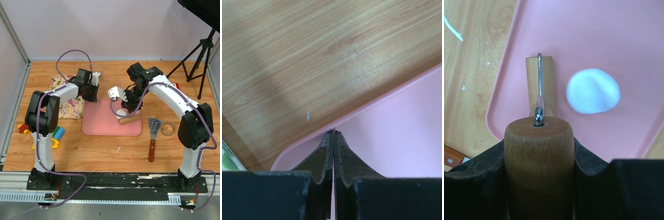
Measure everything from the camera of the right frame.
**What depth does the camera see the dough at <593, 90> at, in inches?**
Approximately 9.5 in.

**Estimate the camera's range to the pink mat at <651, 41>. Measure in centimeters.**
Its depth is about 23.4 cm.

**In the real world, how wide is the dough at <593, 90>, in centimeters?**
Around 6.5 cm, I'd say.

